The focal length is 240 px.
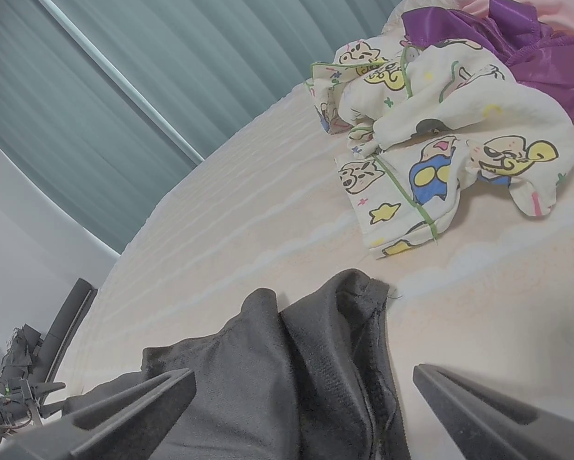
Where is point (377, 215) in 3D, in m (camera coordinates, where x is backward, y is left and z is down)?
(-0.156, -0.061, -0.010)

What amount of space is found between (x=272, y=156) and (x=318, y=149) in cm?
13.6

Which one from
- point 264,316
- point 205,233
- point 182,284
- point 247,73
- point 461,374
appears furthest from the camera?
point 247,73

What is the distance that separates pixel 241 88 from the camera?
1299mm

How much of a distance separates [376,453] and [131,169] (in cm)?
207.1

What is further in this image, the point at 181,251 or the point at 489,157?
the point at 181,251

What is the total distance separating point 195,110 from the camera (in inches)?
54.42

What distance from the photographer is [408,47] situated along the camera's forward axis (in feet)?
0.569

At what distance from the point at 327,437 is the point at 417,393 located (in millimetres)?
43

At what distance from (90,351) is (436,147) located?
75.0 cm

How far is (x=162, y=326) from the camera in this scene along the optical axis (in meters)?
0.267

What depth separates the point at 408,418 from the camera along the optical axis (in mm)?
73

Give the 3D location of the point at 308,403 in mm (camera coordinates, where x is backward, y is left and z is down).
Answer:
(-97, -10, 82)

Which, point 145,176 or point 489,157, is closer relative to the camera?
point 489,157

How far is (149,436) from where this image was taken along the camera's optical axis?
0.051 metres

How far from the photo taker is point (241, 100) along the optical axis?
1.346 m

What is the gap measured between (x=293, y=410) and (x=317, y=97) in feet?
0.968

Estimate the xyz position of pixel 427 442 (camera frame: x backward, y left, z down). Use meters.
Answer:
(-0.062, -0.053, 0.080)

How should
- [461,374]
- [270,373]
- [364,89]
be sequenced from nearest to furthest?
[461,374] < [270,373] < [364,89]

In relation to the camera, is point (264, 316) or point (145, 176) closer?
point (264, 316)

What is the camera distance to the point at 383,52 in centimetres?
20.1

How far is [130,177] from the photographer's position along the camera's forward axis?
5.521ft

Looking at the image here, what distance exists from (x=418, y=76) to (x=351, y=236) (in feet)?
0.420
